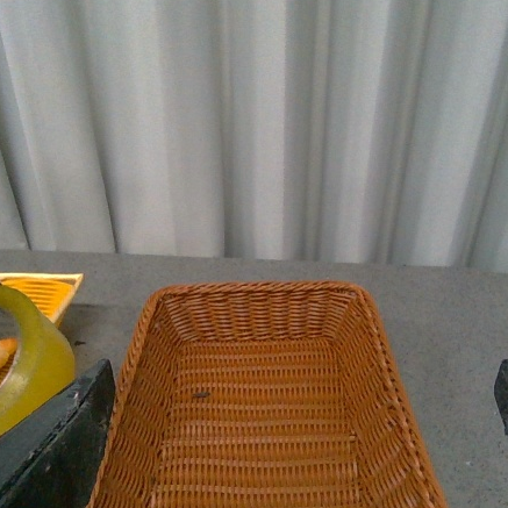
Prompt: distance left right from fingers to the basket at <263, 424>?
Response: 0.004 metres left.

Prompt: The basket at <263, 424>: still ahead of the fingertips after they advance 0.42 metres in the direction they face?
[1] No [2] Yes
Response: [1] No

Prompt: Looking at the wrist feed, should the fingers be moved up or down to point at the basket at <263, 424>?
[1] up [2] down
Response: [2] down

